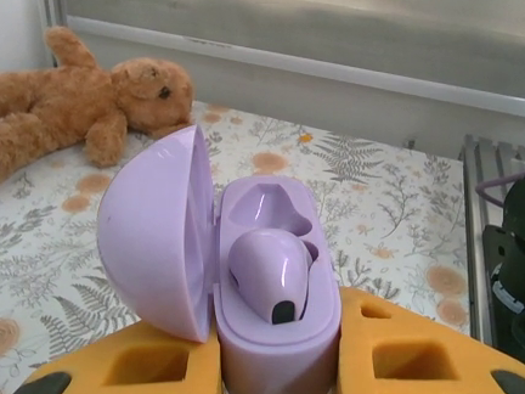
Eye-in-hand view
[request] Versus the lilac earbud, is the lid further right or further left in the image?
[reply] left
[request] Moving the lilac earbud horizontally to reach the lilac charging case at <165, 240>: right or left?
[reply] left
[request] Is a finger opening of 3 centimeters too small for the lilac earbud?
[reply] no
